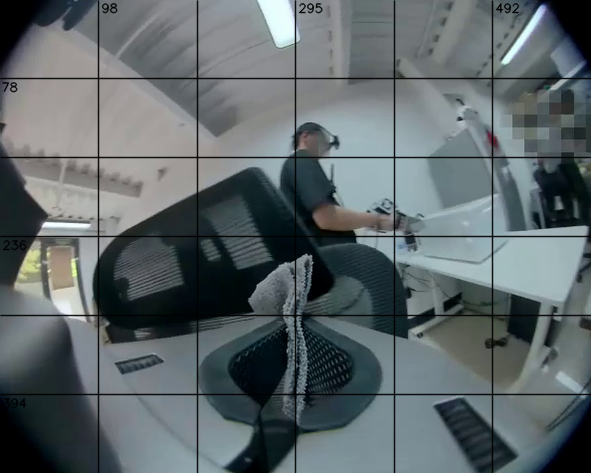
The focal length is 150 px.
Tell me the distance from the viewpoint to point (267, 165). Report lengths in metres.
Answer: 2.112 m
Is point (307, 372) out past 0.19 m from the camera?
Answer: Nope
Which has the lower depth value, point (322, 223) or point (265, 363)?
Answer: Point (265, 363)
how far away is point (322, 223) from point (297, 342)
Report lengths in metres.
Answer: 0.650 m
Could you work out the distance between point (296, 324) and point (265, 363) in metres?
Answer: 0.032 m
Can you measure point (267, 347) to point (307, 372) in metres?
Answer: 0.037 m
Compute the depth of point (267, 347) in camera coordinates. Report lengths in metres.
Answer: 0.075 m
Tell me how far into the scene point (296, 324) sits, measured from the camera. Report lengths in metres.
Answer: 0.091 m
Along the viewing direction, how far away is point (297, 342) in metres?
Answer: 0.086 m
